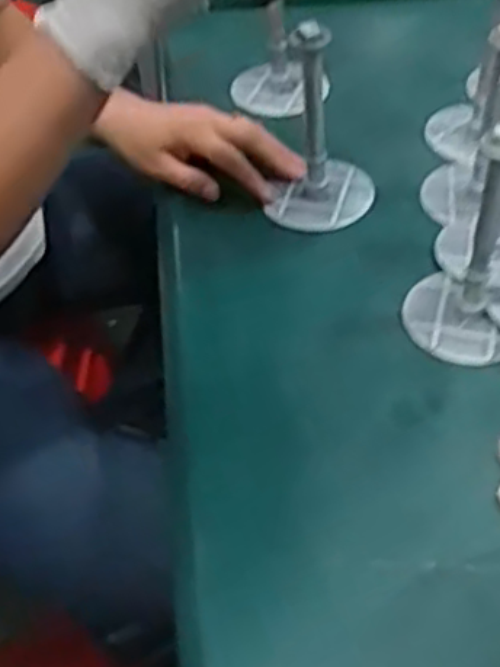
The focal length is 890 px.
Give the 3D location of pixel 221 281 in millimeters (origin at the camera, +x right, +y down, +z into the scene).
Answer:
(-22, -42, 716)

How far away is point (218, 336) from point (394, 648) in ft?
0.90

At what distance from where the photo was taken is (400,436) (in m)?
0.58

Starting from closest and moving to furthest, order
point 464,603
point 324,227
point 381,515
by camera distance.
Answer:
1. point 464,603
2. point 381,515
3. point 324,227

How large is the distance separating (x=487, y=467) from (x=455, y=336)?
11.4 centimetres

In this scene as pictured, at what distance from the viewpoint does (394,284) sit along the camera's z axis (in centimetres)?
67.1

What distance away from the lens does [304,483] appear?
56.7 centimetres

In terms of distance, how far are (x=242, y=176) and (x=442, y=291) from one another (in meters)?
0.20

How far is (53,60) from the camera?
53.7cm

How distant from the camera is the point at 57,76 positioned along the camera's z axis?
536 millimetres

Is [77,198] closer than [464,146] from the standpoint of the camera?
No

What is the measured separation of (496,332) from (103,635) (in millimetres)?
375

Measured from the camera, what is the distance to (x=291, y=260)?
2.330 feet

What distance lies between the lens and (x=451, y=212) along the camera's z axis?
73.2 cm

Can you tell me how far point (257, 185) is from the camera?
2.480 feet

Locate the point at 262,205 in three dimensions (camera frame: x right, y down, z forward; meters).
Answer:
(0.011, -0.108, 0.755)

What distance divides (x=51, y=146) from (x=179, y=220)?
216 millimetres

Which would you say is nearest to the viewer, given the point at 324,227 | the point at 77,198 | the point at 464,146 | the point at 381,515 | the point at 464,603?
the point at 464,603

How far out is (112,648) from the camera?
0.68 m

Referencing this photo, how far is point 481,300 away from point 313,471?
7.27 inches

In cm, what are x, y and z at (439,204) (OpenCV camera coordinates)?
(16.2, -11.0, 75.4)

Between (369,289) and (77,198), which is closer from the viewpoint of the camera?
(369,289)

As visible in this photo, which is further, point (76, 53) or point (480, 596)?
point (76, 53)
